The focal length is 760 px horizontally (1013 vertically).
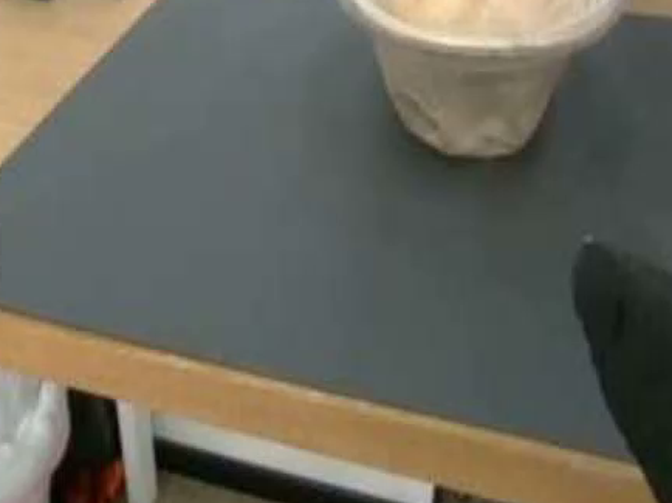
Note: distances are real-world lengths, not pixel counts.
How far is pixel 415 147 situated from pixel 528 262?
10.0cm

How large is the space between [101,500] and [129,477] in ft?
0.201

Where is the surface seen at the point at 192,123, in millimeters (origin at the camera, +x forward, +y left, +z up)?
(453, 88, 59)

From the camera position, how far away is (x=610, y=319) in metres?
0.126

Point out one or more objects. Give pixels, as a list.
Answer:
- bowl [482,17]

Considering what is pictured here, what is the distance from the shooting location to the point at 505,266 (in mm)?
366

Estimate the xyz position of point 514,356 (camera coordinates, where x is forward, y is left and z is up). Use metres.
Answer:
(0.325, -0.072, -0.033)

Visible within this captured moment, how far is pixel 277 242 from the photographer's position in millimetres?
373

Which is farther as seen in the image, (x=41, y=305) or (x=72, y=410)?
(x=72, y=410)

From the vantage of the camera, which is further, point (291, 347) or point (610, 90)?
point (610, 90)

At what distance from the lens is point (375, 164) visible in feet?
1.405

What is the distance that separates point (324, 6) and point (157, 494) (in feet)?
2.807

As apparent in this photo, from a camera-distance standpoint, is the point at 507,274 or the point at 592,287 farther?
the point at 507,274

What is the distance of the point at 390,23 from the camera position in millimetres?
370

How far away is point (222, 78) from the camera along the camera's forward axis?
0.500m

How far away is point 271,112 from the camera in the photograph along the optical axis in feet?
1.529

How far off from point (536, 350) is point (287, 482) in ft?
3.235

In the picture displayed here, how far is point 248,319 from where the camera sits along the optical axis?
333mm
